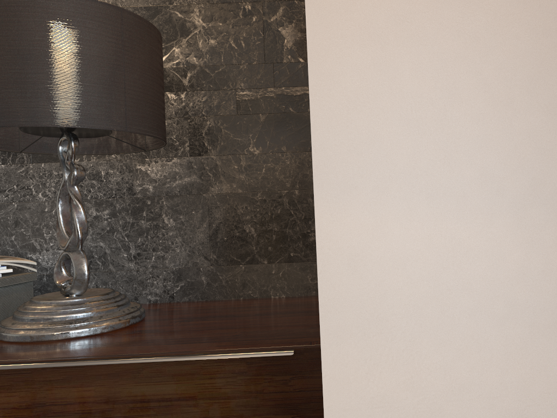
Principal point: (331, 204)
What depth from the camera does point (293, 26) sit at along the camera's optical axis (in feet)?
6.11

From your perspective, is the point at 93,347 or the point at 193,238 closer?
the point at 93,347

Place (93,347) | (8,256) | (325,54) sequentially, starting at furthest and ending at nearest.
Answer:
(8,256) > (93,347) > (325,54)

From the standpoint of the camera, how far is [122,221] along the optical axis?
1.84 meters

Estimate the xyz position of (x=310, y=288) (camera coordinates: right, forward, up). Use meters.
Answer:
(-0.08, 1.85, -0.32)

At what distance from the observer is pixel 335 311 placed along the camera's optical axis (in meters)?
0.89

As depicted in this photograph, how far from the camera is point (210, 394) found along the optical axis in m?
1.14

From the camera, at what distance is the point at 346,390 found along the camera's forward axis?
2.90 feet

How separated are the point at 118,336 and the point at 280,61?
1.13 metres

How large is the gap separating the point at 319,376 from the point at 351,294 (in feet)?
1.18

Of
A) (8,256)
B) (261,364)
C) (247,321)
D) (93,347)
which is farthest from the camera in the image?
(8,256)

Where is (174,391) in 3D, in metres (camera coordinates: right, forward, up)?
(-0.37, 1.14, -0.44)

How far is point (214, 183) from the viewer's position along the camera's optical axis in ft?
6.07

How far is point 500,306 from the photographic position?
92 cm

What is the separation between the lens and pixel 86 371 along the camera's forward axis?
1.14m

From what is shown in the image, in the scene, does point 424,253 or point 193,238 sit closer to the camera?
point 424,253

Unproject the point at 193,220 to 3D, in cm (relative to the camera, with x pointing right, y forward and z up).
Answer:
(-53, 185, -6)

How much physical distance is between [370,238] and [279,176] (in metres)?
1.01

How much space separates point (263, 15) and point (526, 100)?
125 cm

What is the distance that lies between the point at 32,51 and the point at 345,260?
1004 millimetres

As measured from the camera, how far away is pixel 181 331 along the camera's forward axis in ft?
4.47

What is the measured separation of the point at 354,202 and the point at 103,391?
775 millimetres
